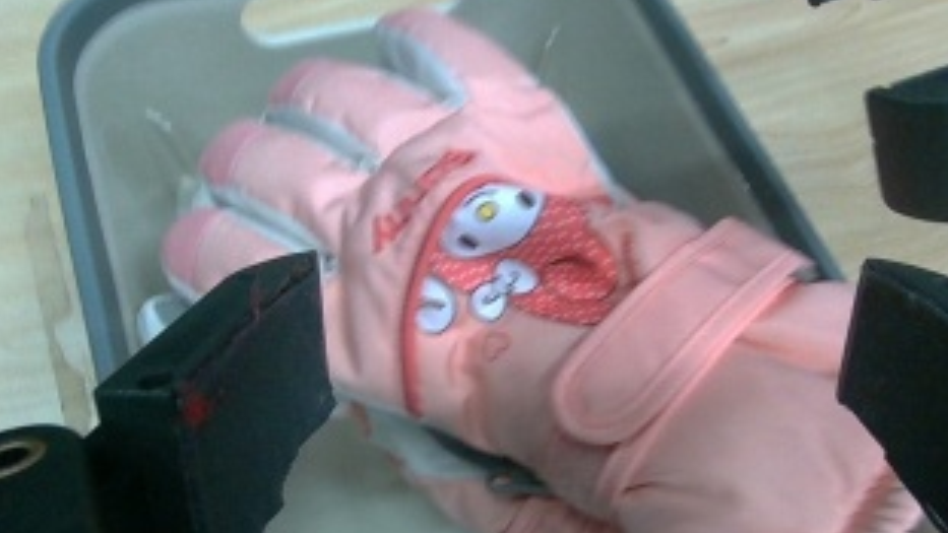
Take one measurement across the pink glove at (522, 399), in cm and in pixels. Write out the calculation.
Actual size ≈ 9.5 cm
Edge pixels: (445, 507), (660, 207)
Size in pixels = √((660 − 445)² + (507 − 207)²) = 369 px
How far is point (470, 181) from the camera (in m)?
0.150
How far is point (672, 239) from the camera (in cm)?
14.7
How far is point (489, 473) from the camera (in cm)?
16.8
